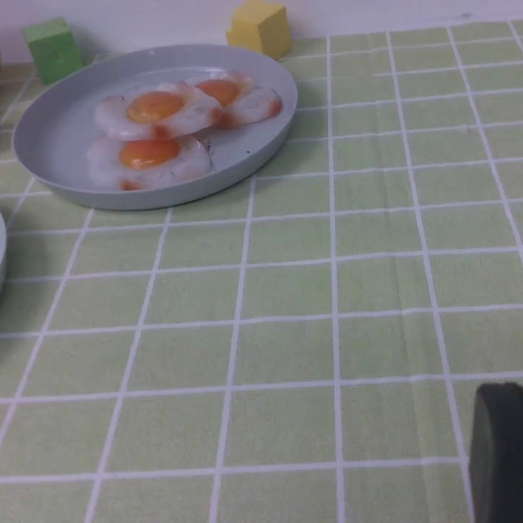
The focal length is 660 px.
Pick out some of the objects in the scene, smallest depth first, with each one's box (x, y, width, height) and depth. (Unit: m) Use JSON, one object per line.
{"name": "fried egg", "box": [87, 136, 125, 55], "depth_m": 0.418}
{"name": "fried egg", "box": [94, 81, 129, 60], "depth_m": 0.431}
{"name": "gray plate", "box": [13, 44, 285, 166], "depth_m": 0.450}
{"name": "fried egg", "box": [187, 70, 96, 59], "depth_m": 0.454}
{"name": "green block", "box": [23, 17, 61, 67], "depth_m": 0.514}

